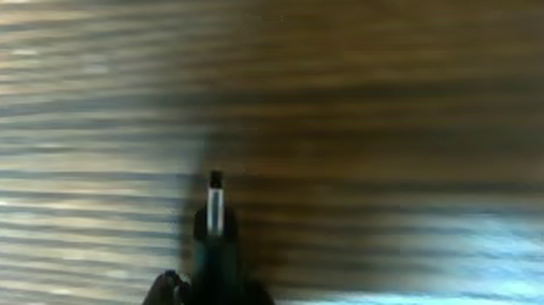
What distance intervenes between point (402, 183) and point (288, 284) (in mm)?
28

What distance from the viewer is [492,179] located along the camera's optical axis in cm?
8.3

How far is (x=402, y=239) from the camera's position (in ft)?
0.30

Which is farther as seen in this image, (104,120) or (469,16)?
(104,120)

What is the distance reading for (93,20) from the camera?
0.277 ft

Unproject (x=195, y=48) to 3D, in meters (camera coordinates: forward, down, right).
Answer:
(0.083, -0.016, -0.011)

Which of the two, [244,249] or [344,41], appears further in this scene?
[244,249]

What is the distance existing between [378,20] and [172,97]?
3.3 cm

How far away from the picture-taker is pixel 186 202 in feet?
0.32

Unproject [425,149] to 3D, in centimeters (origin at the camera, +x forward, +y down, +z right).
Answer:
(8.3, -0.1, 2.1)

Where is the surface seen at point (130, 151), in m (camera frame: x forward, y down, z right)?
(0.095, 0.000, -0.024)

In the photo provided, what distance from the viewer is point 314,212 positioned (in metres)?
0.09

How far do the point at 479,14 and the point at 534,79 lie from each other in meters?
0.01

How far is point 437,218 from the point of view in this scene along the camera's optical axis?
0.287 feet

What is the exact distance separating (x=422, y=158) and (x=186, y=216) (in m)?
0.04

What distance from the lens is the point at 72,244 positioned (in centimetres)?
10.9

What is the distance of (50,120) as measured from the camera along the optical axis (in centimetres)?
9.6

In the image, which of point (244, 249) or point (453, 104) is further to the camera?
point (244, 249)

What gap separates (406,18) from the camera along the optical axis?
74 mm
